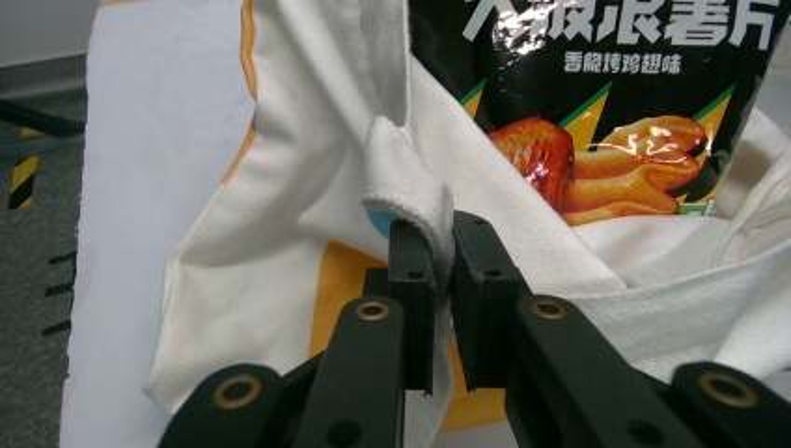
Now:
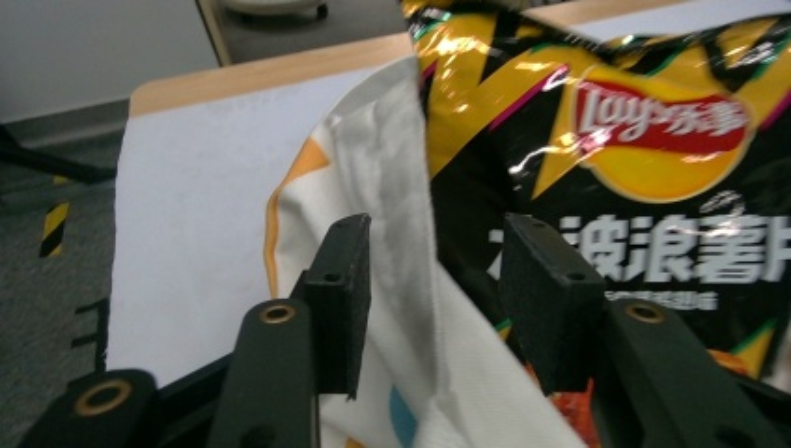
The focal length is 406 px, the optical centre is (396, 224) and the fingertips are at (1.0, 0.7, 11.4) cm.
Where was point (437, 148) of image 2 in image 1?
out of view
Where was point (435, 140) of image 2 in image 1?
out of view
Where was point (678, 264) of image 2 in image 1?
[649, 23]
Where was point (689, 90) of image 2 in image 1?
out of view
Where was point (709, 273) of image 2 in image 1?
[678, 34]
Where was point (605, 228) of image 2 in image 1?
out of view
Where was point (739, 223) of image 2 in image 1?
out of view
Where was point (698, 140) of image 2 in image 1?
out of view
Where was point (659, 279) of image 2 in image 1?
[629, 40]
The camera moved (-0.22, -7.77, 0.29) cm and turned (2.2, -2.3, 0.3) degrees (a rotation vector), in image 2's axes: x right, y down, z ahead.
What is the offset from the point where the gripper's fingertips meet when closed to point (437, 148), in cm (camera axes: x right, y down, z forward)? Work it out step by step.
In image 1: out of view, so can't triangulate
Depth ≈ 14.5 cm
Right of the camera = (x - centre x) · depth / focal length = (437 - 396) · 14.5 / 406 = 1.5 cm
Down from the camera = (y - centre y) · depth / focal length = (148 - 224) · 14.5 / 406 = -2.7 cm
From the fingertips = (right, down, depth) - fingertips = (1.5, -2.7, 14.5) - (1.0, 0.7, 11.4) = (0.5, -3.4, 3.1) cm
Is that point where the fingertips would close? no
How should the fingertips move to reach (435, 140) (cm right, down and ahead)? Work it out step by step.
In image 1: out of view, so can't triangulate
Depth ≈ 14.5 cm
Right of the camera = (x - centre x) · depth / focal length = (435 - 396) · 14.5 / 406 = 1.4 cm
Down from the camera = (y - centre y) · depth / focal length = (140 - 224) · 14.5 / 406 = -3.0 cm
From the fingertips = (right, down, depth) - fingertips = (1.4, -3.0, 14.5) - (1.0, 0.7, 11.4) = (0.4, -3.7, 3.1) cm
Is that point where the fingertips would close? no
